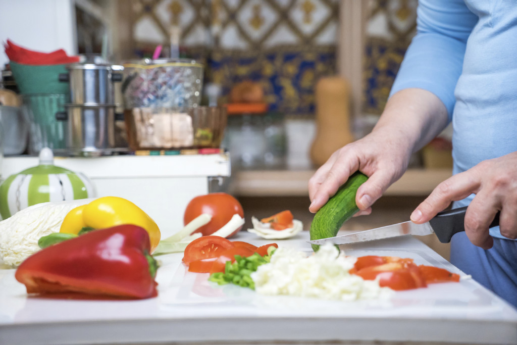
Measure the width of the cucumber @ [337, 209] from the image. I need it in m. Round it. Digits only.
0.03
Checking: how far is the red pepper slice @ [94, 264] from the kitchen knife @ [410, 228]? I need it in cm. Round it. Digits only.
37
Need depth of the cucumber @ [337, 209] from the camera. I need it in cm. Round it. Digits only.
91
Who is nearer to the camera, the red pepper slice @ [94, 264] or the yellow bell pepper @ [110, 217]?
red pepper slice
